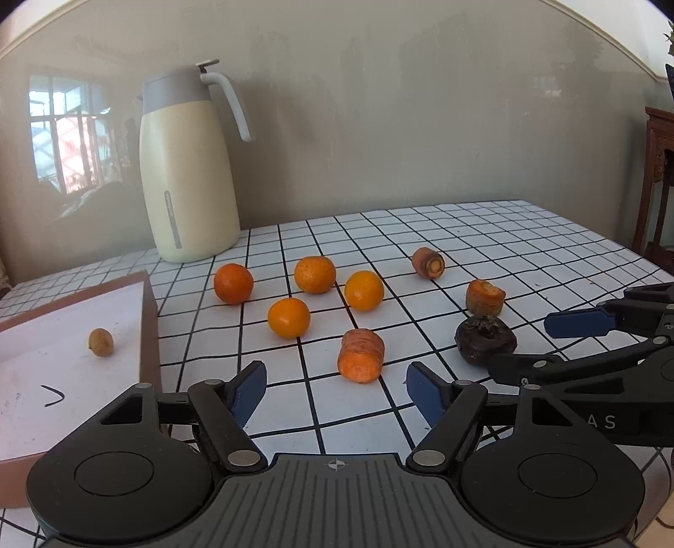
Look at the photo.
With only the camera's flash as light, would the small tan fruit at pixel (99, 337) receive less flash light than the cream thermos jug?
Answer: No
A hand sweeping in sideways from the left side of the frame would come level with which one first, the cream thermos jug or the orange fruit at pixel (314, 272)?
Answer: The cream thermos jug
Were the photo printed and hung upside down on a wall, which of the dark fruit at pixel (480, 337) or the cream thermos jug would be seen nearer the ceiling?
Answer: The dark fruit
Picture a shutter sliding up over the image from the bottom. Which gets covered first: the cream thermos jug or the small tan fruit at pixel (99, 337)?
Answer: The small tan fruit
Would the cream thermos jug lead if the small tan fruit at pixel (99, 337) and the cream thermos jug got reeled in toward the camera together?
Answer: No
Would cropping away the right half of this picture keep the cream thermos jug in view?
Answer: Yes
